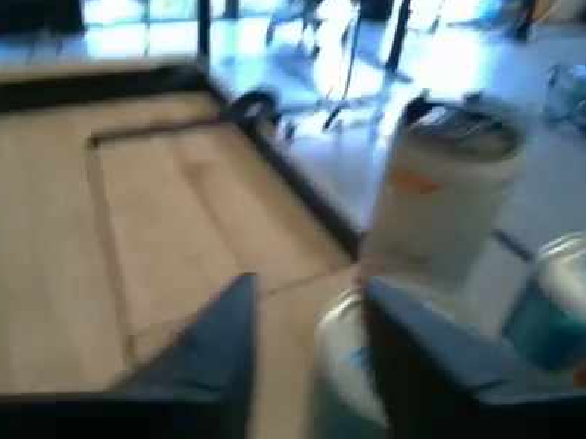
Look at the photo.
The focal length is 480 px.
Question: Along the viewing direction, how far away is the spot at pixel [31, 109]? No need to be exact. Tell me briefly.
Answer: Roughly 60 cm from the viewpoint.

Question: Relative to the camera, is the spot at pixel [491, 122] nearer than the spot at pixel [579, 154]?
Answer: yes

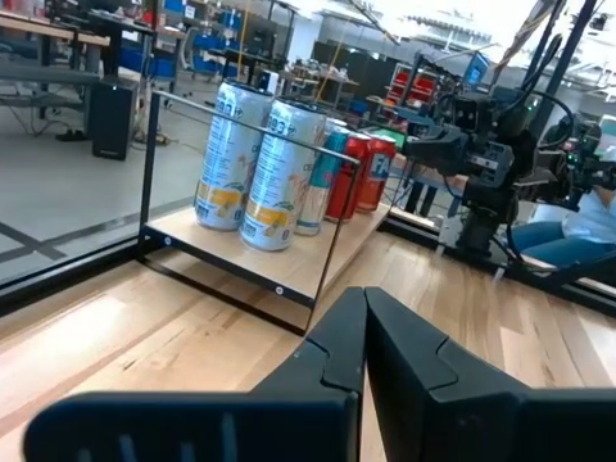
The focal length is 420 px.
Question: Along the viewing direction, how far away is the spot at pixel [223, 148]? No need to be exact. Tell me briefly.
Answer: Roughly 44 cm from the viewpoint.

Question: Relative to the camera, is the spot at pixel [234, 144] nearer than the spot at pixel [90, 46]?
Answer: yes

